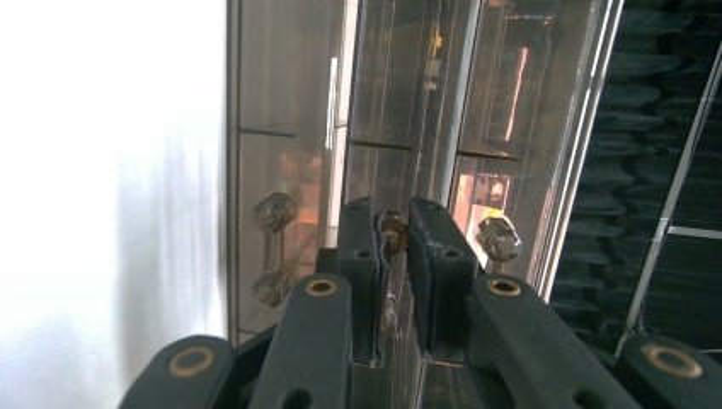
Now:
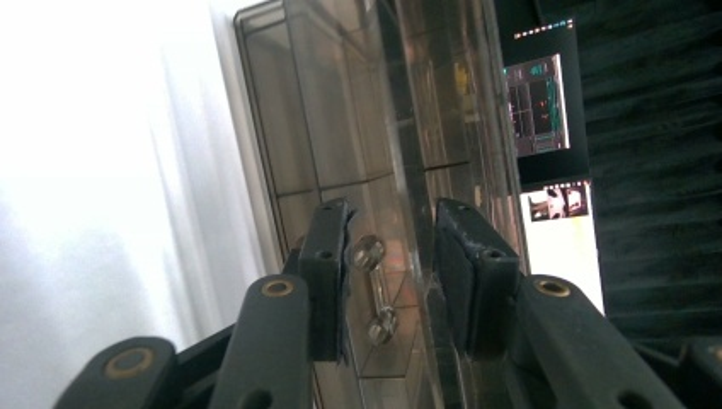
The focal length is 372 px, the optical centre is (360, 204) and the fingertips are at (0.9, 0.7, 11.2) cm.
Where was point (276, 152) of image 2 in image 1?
[248, 84]
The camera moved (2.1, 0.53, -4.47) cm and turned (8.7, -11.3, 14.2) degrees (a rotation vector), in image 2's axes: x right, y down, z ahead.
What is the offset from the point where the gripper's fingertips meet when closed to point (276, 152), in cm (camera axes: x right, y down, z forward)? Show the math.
In image 1: (248, 84)
Lens distortion: small
Corrected for the turn = (248, 84) rotated by (-8.7, 11.3, -14.2) degrees = (309, 167)
Parallax in x = 309 − 276 = 33 px
Pixels from centre = 309 − 360 = -51 px
Depth = (focal length × move right − pixels from centre × move ahead) ÷ parallax = (372 × 2.1 − (-51) × (-4.47)) ÷ 33 = (781.2 − 227.97) ÷ 33 = 553.23 ÷ 33 = 16.8 cm
Right of the camera = (x − centre x) × depth ÷ focal length = (276 − 360) × 16.8 ÷ 372 = -3.8 cm
Down from the camera = (y − centre y) × depth ÷ focal length = (152 − 204) × 16.8 ÷ 372 = -2.3 cm
From the fingertips = (right, down, depth) − fingertips = (-3.8, -2.3, 16.8) − (0.9, 0.7, 11.2) = (-4.7, -3.0, 5.6) cm
Between the fingers? no
